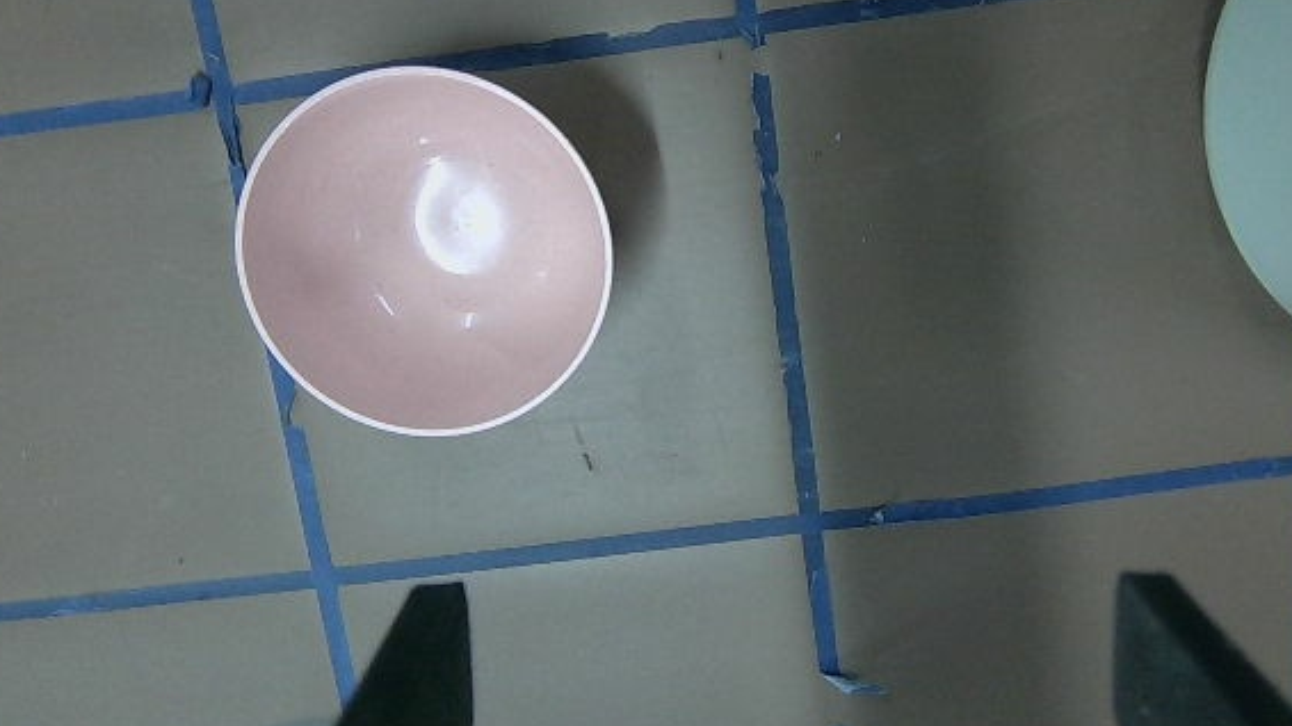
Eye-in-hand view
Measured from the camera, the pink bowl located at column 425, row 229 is 47.5cm away.
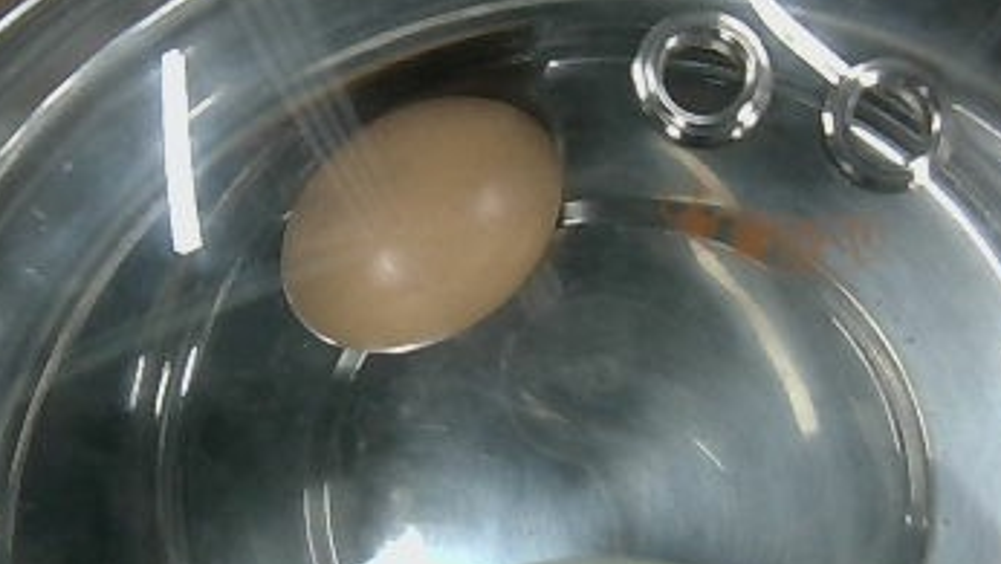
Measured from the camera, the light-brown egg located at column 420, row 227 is 24.9cm away.
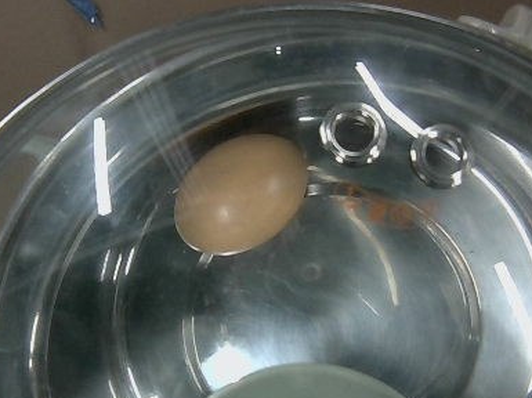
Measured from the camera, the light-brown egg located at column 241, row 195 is 25.1cm away.
